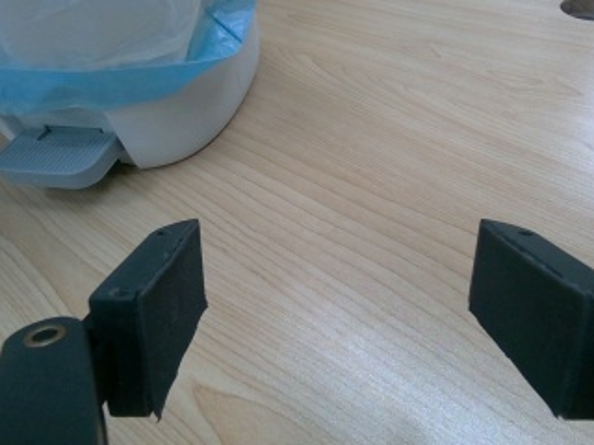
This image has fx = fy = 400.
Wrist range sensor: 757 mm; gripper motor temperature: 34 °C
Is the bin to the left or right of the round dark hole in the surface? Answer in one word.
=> Left
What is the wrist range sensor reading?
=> 757 mm
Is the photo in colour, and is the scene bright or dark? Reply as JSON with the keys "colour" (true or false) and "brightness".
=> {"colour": true, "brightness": "bright"}
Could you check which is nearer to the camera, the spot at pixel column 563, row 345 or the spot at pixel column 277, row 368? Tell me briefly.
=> The nearer one is the spot at pixel column 563, row 345.
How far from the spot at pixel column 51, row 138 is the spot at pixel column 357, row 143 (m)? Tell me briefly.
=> They're about 0.186 m apart.
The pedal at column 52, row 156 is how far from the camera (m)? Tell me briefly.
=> About 0.231 m.
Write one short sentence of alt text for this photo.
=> A robot gripper's two dark fingers are held open over a light wood-grain surface, with a white bin lined in blue plastic at the upper left.
